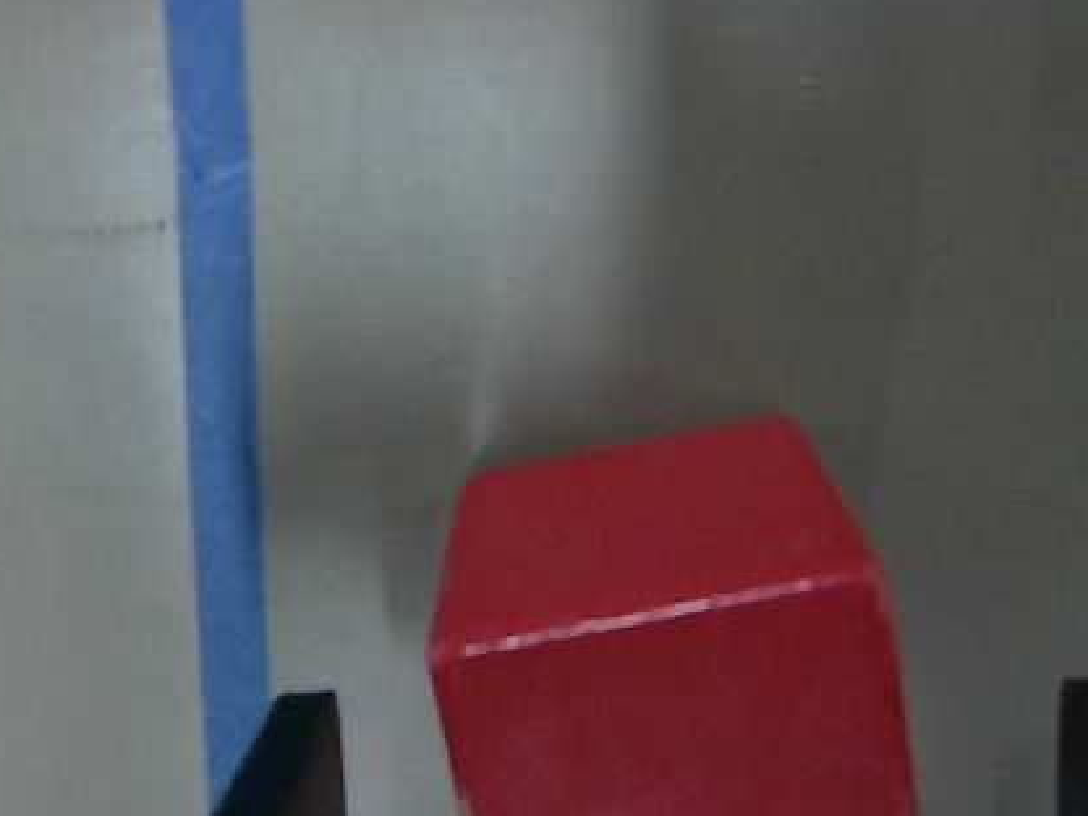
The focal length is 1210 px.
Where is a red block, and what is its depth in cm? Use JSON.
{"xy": [670, 697], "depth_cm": 13.0}
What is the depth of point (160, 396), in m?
0.17
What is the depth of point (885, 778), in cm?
13.2
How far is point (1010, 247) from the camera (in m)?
0.17
